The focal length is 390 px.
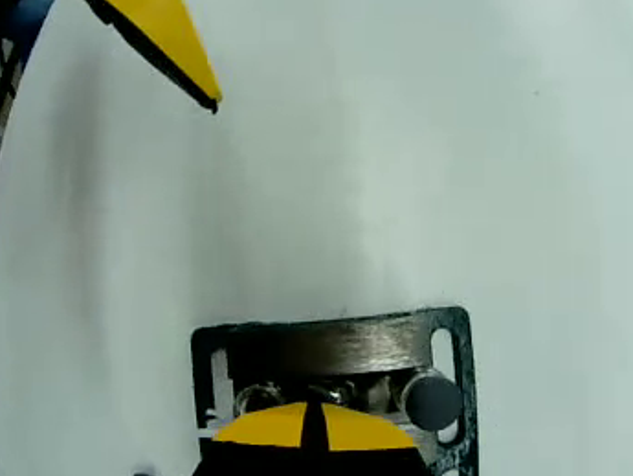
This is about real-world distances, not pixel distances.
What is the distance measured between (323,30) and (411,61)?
0.06 meters

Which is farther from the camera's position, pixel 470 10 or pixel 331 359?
pixel 470 10

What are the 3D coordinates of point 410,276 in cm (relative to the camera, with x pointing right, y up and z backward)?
(4.8, -2.0, -19.5)

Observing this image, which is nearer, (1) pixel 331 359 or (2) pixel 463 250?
(1) pixel 331 359

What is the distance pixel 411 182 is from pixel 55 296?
226 mm

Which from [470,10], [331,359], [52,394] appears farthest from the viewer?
[470,10]

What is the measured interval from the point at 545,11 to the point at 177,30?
0.29 m

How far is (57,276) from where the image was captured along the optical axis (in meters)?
0.20

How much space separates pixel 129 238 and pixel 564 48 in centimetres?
32.8

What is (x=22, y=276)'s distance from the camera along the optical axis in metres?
0.21

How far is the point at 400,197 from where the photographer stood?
205 mm

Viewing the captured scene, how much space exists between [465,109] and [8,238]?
12.66 inches

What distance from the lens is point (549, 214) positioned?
0.20 metres

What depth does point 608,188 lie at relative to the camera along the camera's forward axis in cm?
19.7

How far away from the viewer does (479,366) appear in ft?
0.60

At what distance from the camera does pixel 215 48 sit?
9.32 inches

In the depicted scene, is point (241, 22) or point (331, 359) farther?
point (241, 22)

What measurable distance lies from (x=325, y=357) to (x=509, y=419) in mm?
116

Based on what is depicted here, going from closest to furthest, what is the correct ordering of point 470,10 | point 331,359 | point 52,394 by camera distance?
1. point 331,359
2. point 52,394
3. point 470,10

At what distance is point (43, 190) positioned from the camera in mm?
220

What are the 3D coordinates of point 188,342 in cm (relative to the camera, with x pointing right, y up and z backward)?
(-6.8, -5.6, -19.3)

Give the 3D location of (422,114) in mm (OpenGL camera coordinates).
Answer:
(63, 72, -215)

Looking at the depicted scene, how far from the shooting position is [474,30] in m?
0.23
